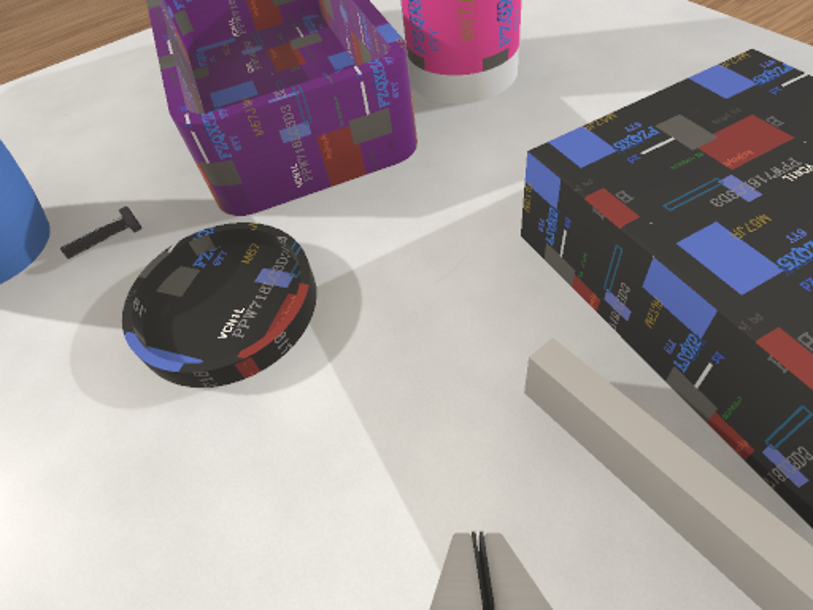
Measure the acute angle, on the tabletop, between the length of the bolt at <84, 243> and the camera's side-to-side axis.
~37 degrees.
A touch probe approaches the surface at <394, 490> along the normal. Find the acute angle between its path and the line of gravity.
~0 degrees.
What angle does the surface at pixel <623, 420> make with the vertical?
~90 degrees.
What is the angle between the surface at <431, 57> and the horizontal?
~90 degrees.
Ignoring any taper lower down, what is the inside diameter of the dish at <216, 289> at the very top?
~0.06 m.
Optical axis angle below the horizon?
~52 degrees.
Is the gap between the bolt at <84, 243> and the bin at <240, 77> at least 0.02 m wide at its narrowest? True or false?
True.
